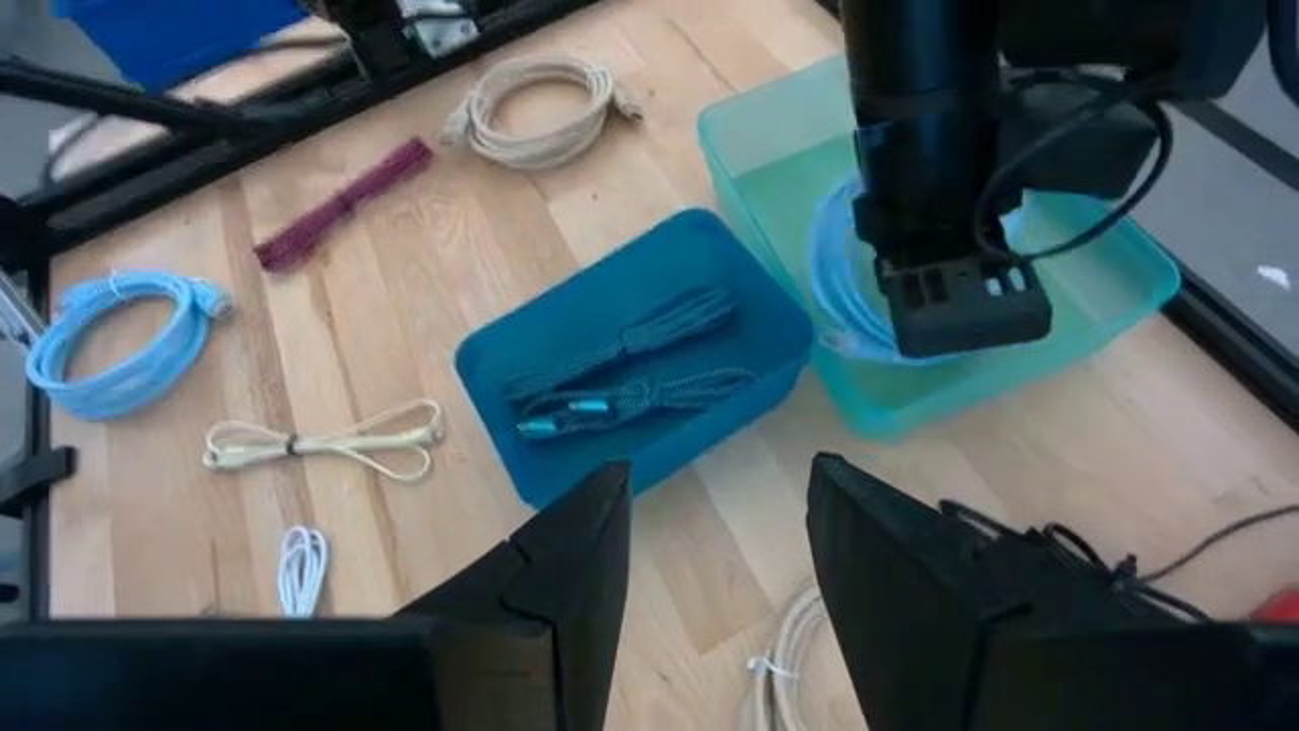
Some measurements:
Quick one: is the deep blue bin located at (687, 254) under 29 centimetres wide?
Yes.
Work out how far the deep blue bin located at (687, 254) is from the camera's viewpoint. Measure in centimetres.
Close to 44.1 centimetres.
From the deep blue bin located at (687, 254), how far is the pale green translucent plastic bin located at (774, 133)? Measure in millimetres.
Approximately 136 millimetres.
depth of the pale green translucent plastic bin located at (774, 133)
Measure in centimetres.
I'd say 49.6 centimetres.
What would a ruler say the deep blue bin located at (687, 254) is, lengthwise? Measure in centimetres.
It's about 20.3 centimetres long.
